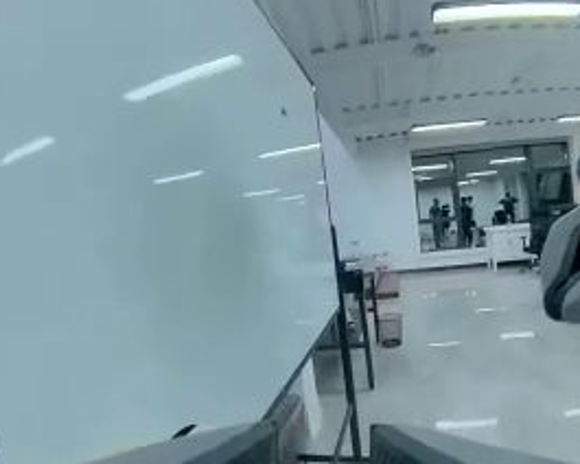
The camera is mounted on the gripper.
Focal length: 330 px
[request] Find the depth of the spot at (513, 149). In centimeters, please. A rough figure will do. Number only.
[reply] 390
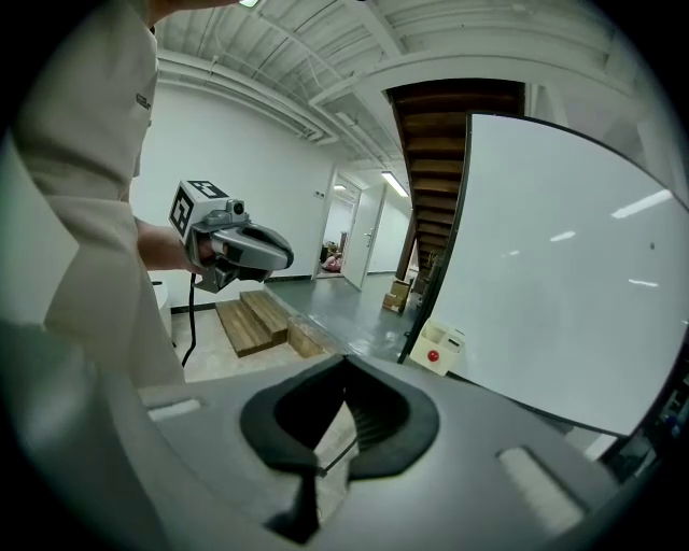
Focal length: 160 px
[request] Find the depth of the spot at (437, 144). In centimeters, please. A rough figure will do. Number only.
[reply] 133
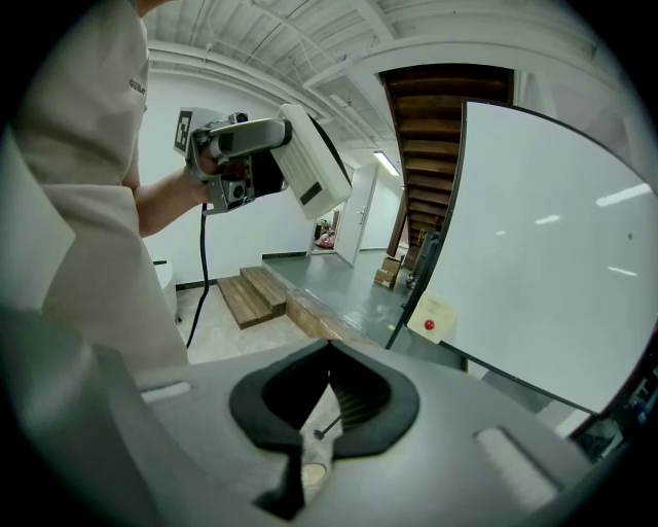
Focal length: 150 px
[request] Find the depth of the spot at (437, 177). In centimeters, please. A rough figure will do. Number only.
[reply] 176
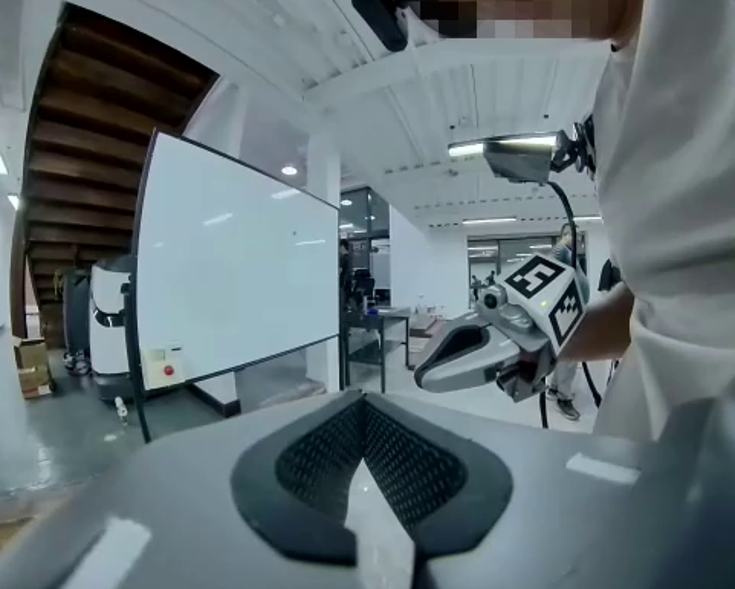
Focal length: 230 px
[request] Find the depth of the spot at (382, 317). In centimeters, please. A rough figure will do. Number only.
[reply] 231
